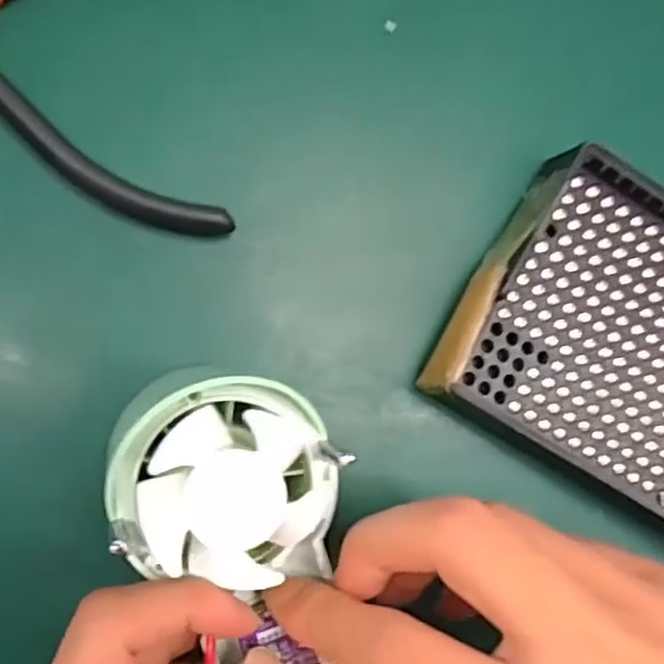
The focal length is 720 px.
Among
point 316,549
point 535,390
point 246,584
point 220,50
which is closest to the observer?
point 246,584

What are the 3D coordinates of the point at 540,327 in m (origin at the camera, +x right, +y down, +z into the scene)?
(0.066, 0.000, 0.242)

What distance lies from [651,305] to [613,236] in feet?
0.085

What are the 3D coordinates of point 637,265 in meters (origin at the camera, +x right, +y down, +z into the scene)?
(0.099, -0.020, 0.253)

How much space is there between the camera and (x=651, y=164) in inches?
10.96

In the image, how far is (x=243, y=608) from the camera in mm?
185

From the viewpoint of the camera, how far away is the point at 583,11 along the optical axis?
28.1 cm

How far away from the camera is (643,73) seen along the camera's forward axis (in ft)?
0.914

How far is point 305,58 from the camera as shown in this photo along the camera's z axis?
276 millimetres

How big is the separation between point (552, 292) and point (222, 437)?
122 mm

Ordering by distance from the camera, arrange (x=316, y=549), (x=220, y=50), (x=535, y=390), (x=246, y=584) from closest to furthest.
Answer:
1. (x=246, y=584)
2. (x=316, y=549)
3. (x=535, y=390)
4. (x=220, y=50)

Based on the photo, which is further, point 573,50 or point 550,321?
point 573,50

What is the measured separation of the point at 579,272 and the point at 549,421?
49 millimetres

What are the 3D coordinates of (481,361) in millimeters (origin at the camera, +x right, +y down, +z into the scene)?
(47, 10, 236)

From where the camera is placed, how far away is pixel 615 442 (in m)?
0.246

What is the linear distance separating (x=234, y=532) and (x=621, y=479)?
0.137m

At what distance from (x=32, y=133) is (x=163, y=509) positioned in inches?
4.77

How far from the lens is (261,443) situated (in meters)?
0.182

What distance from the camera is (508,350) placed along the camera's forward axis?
0.782ft

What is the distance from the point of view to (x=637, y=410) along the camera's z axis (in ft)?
0.813

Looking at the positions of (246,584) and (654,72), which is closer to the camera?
(246,584)

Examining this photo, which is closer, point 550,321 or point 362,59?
point 550,321

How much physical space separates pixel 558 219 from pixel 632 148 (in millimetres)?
56
